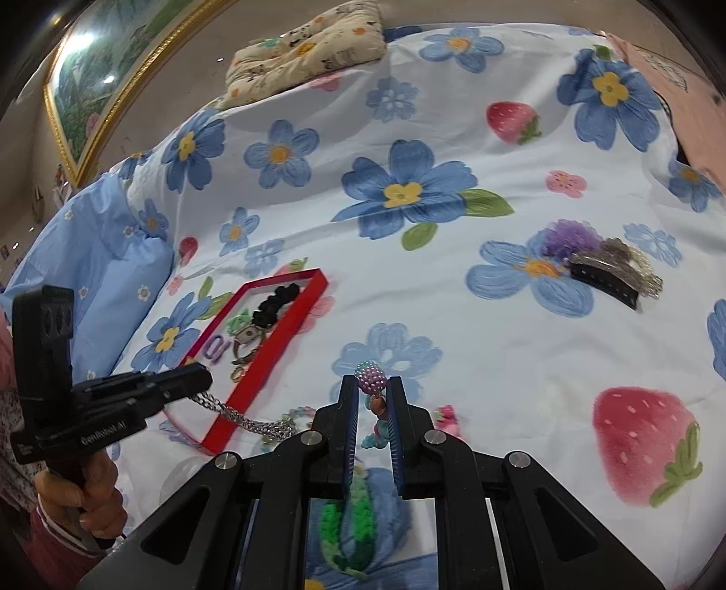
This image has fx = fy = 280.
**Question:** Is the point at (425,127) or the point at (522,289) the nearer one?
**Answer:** The point at (522,289).

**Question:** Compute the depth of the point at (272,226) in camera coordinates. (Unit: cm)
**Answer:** 60.0cm.

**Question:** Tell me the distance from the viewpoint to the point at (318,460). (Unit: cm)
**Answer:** 7.4cm.

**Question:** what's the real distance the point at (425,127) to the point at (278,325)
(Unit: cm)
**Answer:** 47.4cm.

